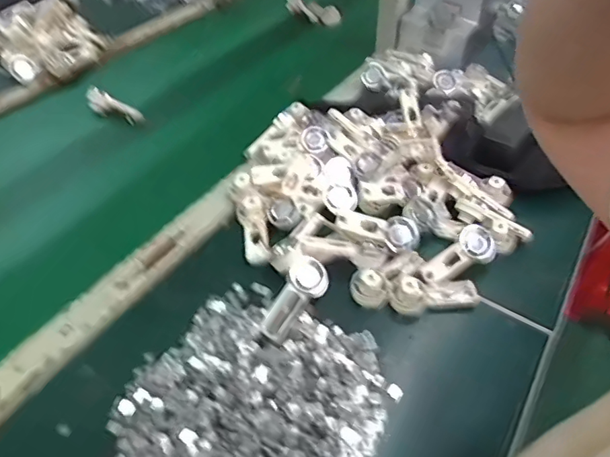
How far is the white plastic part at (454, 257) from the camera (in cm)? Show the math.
Endpoints: (426, 281), (484, 227)
Physical size ≈ 9.2 cm
Apparent size = √((484 − 426)² + (281 − 227)²) = 79 px
Focal length ≈ 510 px
Depth = focal length × physical size ÷ apparent size = 510 × 9.2 ÷ 79 = 59.4 cm
